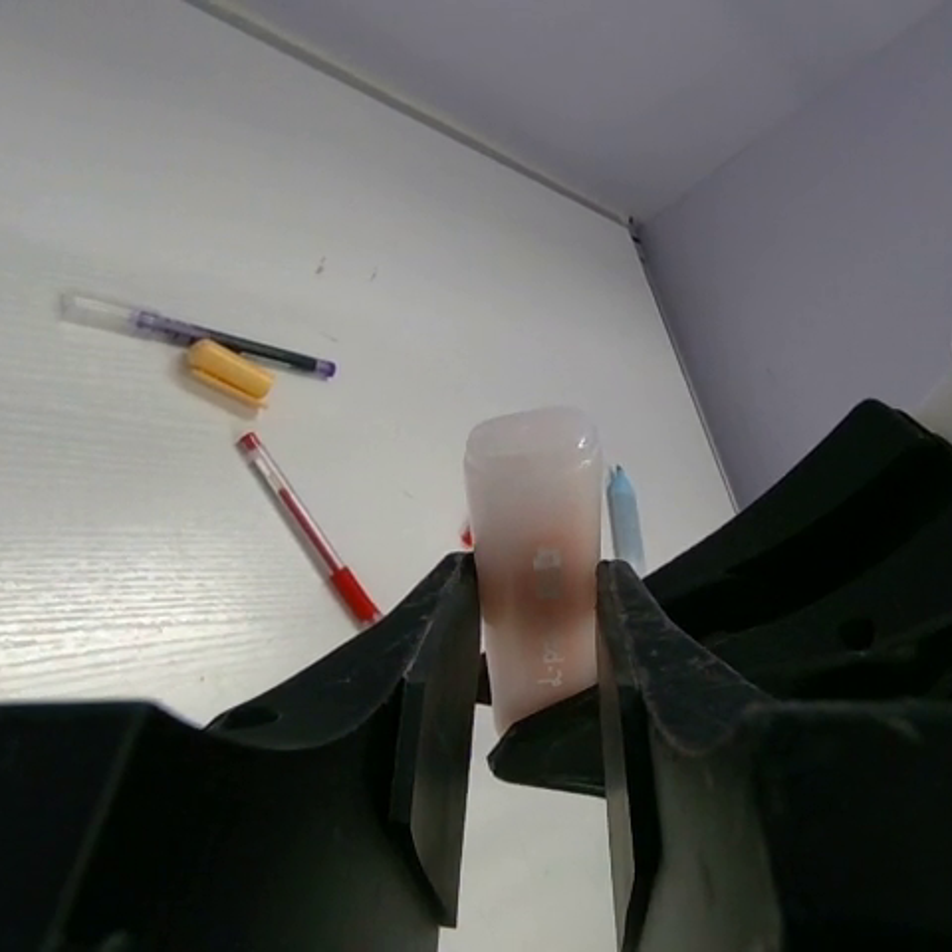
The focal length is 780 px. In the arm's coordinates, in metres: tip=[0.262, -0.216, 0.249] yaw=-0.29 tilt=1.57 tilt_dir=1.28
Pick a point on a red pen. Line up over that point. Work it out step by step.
Red pen: at (346, 584)
Going straight down, the gripper lands at: (538, 571)
Error right in the image ≈ 0.080 m (measured parallel to the ground, though from here the point appears left of the landing spot)
Error up in the image ≈ 0.131 m
Image right, in the arm's axes = (cos(yaw), sin(yaw)) = (cos(-0.29), sin(-0.29)) = (0.958, -0.286)
Image up, in the arm's axes = (-sin(yaw), cos(yaw)) = (0.286, 0.958)
Move = error right · image right + error up · image up = 0.080 · (0.958, -0.286) + 0.131 · (0.286, 0.958) = (0.114, 0.103) m
Target = tip + move = (0.262, -0.216) + (0.114, 0.103) = (0.376, -0.113) m
Distance to move = √(0.114² + 0.103²) = 0.154 m
Lined up before the move (within 0.02 m)? 0.154 ≥ 0.02, so no
